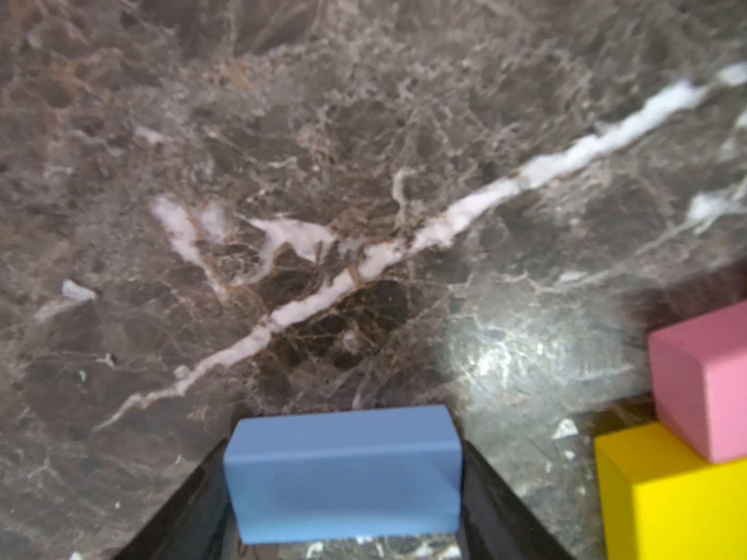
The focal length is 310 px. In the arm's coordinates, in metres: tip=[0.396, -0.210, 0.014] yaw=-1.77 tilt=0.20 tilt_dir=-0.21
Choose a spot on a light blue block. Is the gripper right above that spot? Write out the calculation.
Light blue block: at (341, 476)
Going straight down, the gripper lands at: (346, 456)
Gap right in the picture ≈ -0.001 m
Gap up in the picture ≈ 0.009 m, ignoring height (the point only appears below the landing spot because of the viewpoint)
Picture right, in the arm's axes = (cos(yaw), sin(yaw)) = (cos(-1.77), sin(-1.77)) = (-0.198, -0.980)
Picture up, in the arm's axes = (-sin(yaw), cos(yaw)) = (0.980, -0.198)
Move = gap right × picture right + gap up × picture up = -0.001 × (-0.198, -0.980) + 0.009 × (0.980, -0.198) = (0.009, -0.001) m
Target = tip + move = (0.396, -0.210) + (0.009, -0.001) = (0.405, -0.211) m
Distance to move = √(0.009² + (-0.001)²) = 0.009 m
Lined up (within 0.02 m)? 0.009 < 0.02, so yes
